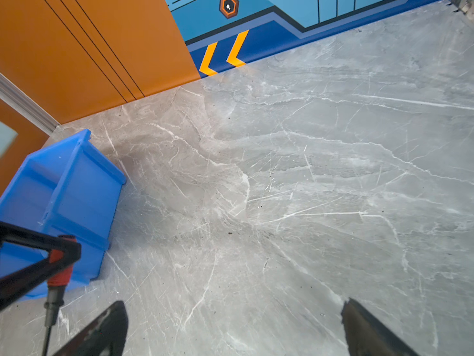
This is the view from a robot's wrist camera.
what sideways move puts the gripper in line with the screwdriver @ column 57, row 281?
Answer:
left 16.1 cm
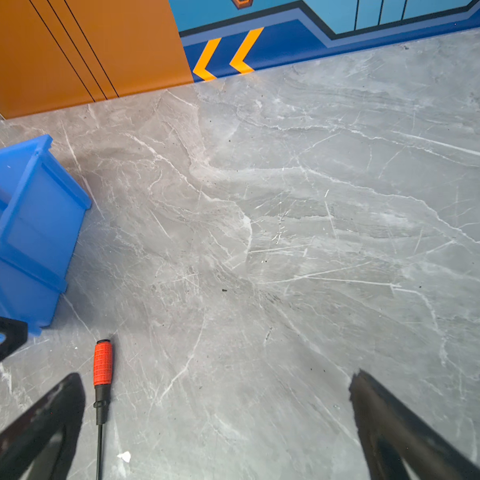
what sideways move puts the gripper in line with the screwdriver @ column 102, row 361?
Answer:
left 12.2 cm
